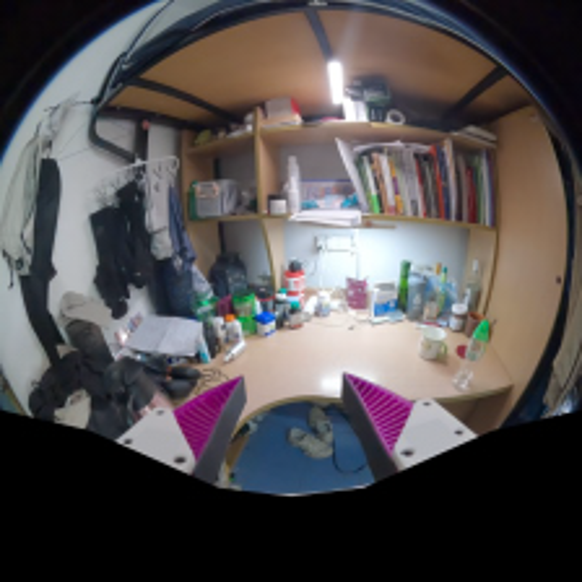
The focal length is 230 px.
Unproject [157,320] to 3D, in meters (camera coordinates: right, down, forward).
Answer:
(-0.530, 0.123, 0.784)

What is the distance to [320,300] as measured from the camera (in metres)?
1.013

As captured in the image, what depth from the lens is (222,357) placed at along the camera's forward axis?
2.558 ft

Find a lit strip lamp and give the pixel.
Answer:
[336,81]

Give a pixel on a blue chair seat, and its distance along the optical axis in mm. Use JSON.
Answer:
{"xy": [292, 448], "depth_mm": 1067}

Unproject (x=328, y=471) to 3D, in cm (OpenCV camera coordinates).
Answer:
(20.0, 96.6, 89.9)

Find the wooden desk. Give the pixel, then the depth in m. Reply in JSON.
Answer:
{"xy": [313, 359], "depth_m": 0.756}

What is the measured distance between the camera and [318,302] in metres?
1.023

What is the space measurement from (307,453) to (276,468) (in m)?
0.198

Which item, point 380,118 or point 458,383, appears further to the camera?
point 380,118

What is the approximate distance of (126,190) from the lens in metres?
0.510

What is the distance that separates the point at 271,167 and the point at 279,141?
13.3 cm

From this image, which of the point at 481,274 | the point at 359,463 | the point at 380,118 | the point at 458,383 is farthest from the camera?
the point at 359,463

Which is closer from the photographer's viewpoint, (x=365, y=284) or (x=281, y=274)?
(x=365, y=284)

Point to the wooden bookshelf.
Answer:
(383,224)

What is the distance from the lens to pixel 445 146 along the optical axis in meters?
0.559

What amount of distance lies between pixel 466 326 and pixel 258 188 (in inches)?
40.57

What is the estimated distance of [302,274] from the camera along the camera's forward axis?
108.6cm

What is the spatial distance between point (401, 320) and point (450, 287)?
29.8 cm

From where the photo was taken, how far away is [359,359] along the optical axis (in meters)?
0.730

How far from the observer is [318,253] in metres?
1.206
